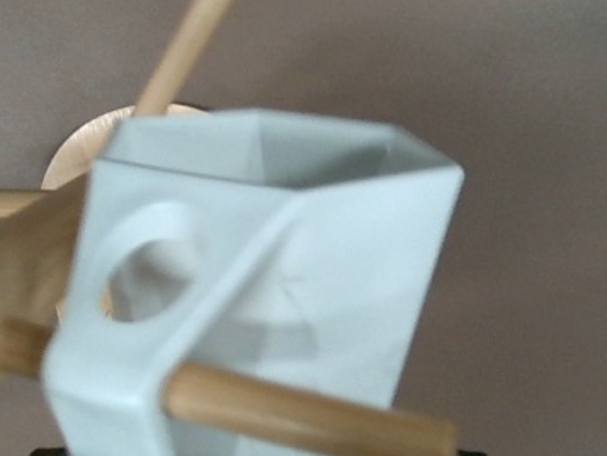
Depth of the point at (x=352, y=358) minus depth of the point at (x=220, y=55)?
-8.9 in
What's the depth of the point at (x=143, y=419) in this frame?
4.0 in
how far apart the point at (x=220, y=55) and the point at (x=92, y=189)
9.7 in
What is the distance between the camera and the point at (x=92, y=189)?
4.7 in
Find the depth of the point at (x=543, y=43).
14.4 in
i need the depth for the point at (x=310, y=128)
5.3 in
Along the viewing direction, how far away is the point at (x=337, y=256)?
4.6 in
